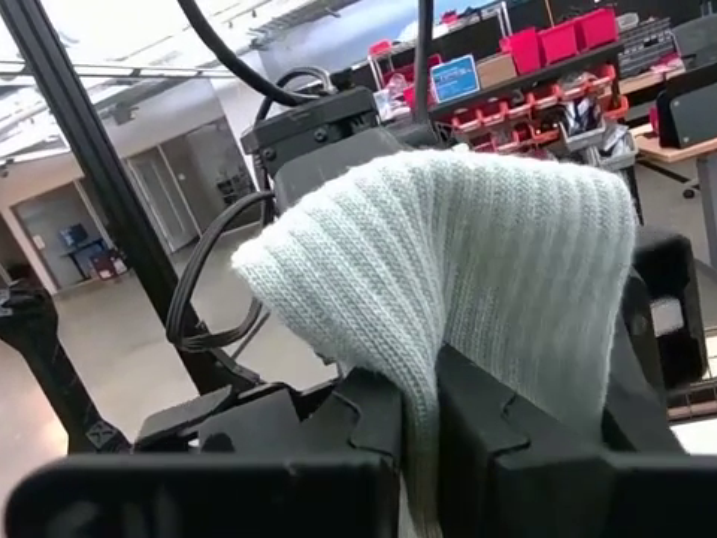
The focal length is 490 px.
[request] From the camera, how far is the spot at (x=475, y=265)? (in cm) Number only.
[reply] 10.2
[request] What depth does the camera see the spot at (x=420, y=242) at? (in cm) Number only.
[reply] 9.4
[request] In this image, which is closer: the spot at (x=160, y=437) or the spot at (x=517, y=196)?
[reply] spot at (x=517, y=196)
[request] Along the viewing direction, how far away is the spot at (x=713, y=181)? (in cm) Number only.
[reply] 228.0
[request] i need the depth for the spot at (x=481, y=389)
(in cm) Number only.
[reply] 7.6
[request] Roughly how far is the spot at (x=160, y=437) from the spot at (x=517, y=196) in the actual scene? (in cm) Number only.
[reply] 12.0
